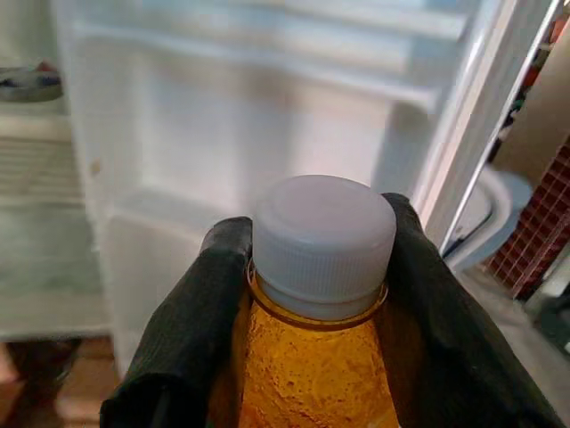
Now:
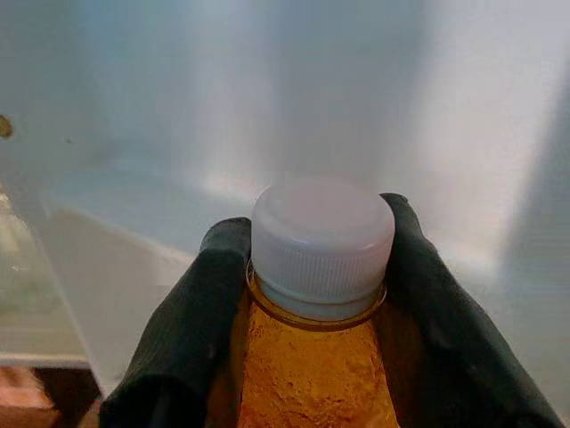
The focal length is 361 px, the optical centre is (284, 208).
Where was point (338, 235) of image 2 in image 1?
moved
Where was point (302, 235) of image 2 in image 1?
moved
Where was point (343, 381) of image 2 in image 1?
moved
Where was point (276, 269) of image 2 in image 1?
on the gripper
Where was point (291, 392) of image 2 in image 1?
moved
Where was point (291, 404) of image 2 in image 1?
moved
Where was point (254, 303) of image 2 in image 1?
on the gripper
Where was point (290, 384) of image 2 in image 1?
moved
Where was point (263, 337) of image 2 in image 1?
moved
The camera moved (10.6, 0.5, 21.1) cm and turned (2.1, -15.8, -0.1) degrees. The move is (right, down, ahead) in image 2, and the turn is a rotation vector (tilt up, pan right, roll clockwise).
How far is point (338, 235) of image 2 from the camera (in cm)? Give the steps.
Same point in image 1: it moved, so can't triangulate
Depth by eye ≈ 6.4 cm
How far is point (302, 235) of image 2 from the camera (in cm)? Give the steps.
Same point in image 1: it moved, so can't triangulate
Depth by eye ≈ 6.3 cm
